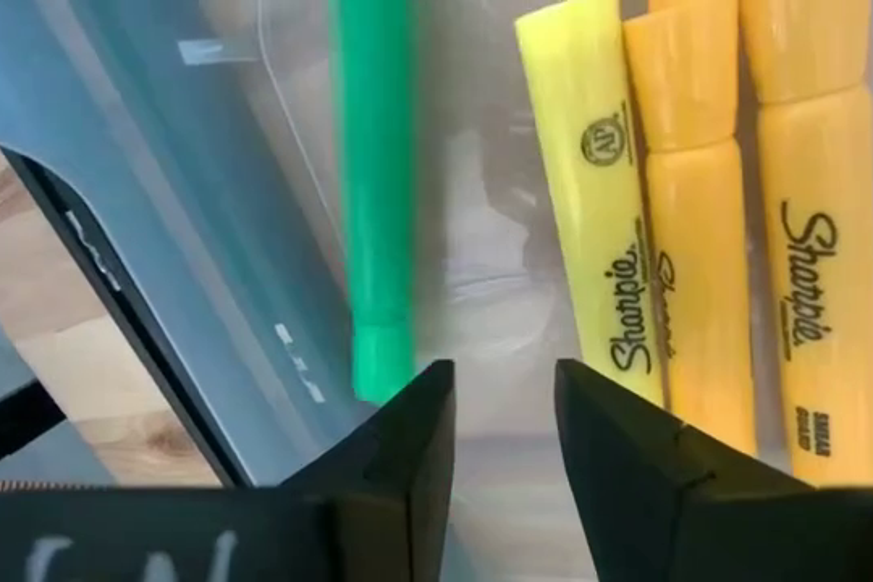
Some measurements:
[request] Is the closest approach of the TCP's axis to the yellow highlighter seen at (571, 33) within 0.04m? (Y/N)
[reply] N.
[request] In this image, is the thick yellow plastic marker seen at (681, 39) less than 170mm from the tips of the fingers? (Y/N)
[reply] Y.
